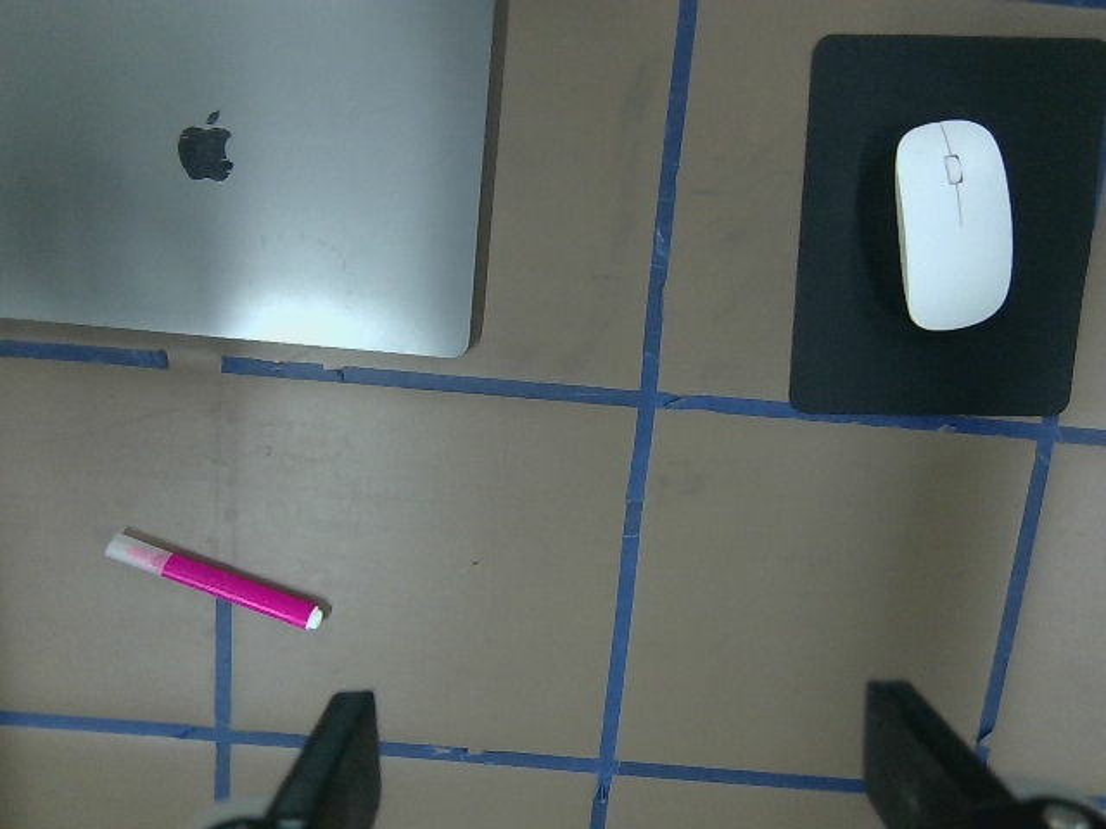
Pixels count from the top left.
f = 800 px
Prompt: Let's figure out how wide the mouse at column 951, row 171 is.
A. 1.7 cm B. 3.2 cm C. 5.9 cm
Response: C

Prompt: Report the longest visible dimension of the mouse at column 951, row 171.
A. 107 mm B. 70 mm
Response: A

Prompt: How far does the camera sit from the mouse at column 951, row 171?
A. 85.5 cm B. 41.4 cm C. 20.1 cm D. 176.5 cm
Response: B

